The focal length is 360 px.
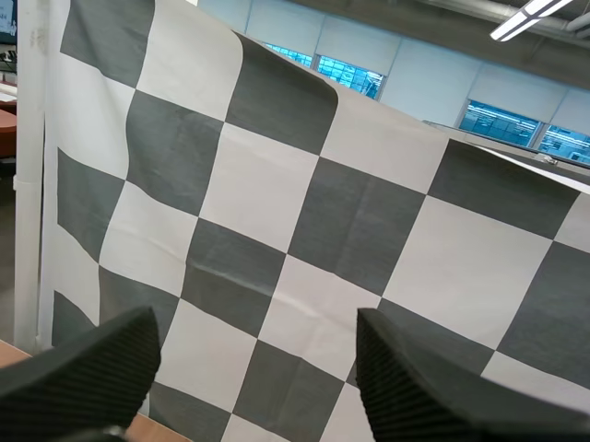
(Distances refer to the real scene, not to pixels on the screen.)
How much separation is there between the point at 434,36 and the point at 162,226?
522.9 cm

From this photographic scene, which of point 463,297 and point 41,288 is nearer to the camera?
point 463,297

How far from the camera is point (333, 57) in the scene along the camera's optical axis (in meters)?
5.147

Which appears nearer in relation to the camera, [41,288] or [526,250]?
[526,250]

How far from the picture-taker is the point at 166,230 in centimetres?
58.7

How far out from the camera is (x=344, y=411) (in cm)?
55.4

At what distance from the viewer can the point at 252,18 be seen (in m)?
5.281

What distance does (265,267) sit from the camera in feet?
1.814

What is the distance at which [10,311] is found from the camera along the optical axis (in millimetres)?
758

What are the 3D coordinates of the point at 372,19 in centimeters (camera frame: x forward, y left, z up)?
(483.5, -103.2, 280.2)

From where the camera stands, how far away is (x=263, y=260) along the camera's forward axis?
55.1 cm

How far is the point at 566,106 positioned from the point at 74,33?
5.883m

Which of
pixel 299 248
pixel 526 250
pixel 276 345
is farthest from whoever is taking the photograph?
pixel 276 345

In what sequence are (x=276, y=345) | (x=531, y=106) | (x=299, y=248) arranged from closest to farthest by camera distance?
(x=299, y=248), (x=276, y=345), (x=531, y=106)

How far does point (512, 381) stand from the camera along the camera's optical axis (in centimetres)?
45.6

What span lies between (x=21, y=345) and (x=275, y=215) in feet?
2.271

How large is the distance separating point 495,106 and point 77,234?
5598mm

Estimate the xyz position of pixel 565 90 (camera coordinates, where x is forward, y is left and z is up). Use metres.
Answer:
(4.675, -3.545, 1.776)

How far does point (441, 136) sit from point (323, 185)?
0.528 feet

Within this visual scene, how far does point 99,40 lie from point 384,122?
1.485 feet

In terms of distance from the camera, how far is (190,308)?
606 millimetres

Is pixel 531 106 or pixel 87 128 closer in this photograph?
pixel 87 128

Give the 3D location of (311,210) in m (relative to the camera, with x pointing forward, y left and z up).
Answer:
(0.508, -0.020, 0.020)
